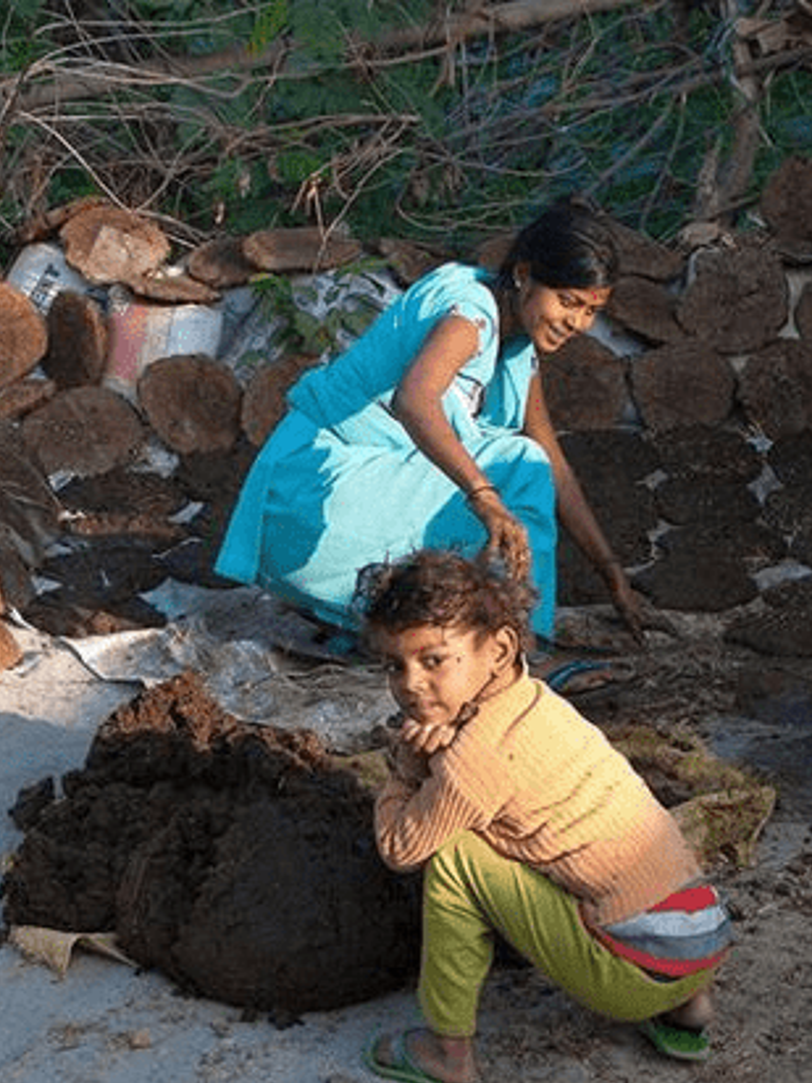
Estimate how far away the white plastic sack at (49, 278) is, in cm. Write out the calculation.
Edges: (38, 243), (98, 301)
Physical span ~ 25.4 cm
Span in the image = sqrt((98 - 38)**2 + (301 - 243)**2) = 83 px
Focal length ~ 2150 px
Distance from the camera = focal length * physical span / span in the image = 2150 * 25.4 / 83 = 658.0 cm
